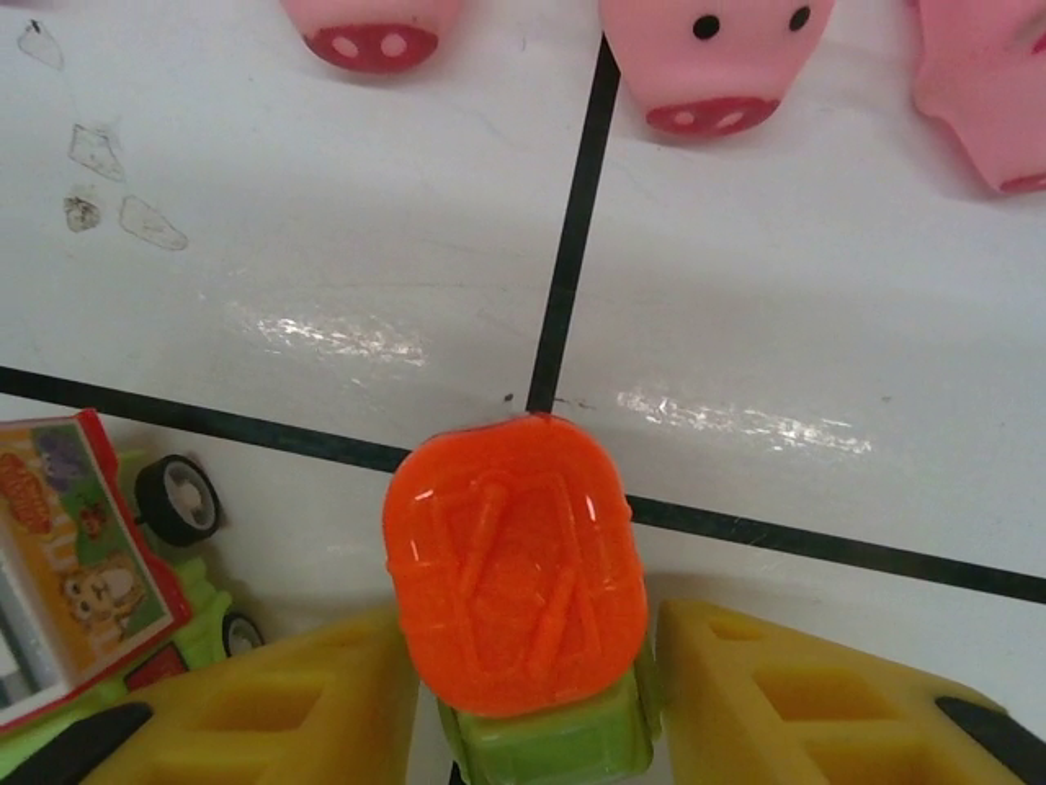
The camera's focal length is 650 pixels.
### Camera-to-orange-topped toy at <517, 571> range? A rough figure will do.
approx. 7 centimeters

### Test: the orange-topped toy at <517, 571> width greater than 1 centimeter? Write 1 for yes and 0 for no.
1

